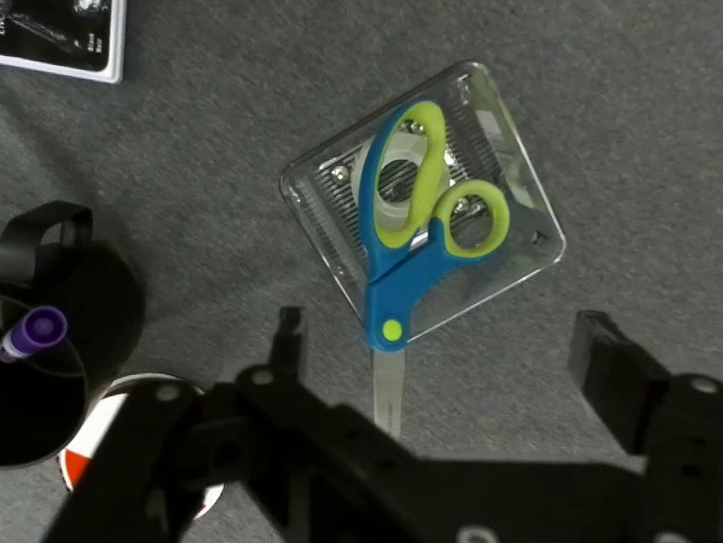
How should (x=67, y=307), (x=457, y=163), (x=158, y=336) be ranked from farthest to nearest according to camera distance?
(x=158, y=336) → (x=457, y=163) → (x=67, y=307)

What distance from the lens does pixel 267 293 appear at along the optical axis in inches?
12.94

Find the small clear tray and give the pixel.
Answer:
[529, 234]

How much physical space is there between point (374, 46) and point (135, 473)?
0.26 meters

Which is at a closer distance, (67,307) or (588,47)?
(67,307)

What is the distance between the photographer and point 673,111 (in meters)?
0.32

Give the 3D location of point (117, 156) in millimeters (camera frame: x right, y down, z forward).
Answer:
(-134, -63, 300)

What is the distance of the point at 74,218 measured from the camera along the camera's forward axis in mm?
272

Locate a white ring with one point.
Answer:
(395, 216)

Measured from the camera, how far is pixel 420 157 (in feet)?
0.90

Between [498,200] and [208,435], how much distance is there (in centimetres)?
20.0

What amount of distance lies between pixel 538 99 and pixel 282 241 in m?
0.16

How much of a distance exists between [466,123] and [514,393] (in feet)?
0.61

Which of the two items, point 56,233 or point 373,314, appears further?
point 56,233

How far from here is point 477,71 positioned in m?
0.30

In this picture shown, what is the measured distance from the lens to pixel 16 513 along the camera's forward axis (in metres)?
0.36

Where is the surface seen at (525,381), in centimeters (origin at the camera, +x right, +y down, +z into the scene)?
(10.6, 7.2, 36.3)

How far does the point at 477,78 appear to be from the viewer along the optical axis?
0.30 meters

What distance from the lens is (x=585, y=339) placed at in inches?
6.21
